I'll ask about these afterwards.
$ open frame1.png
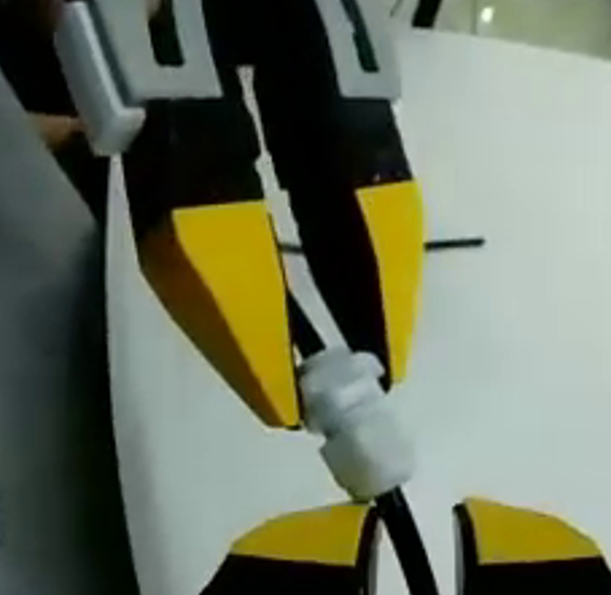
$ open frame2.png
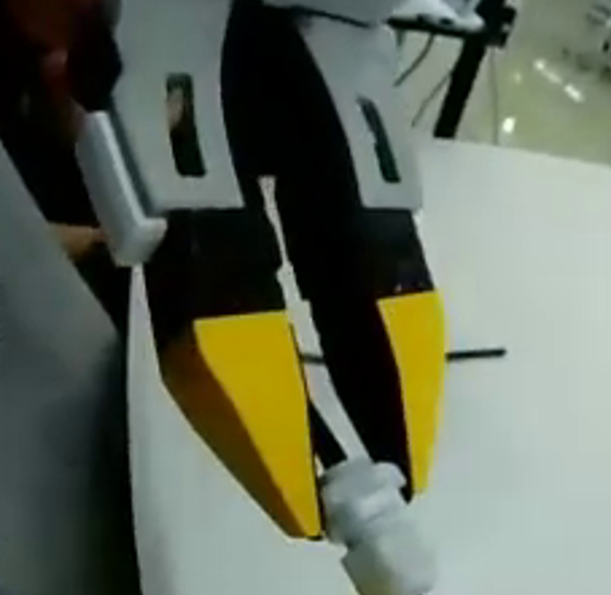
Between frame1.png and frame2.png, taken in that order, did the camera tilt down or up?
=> Up
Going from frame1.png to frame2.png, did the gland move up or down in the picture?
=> Down
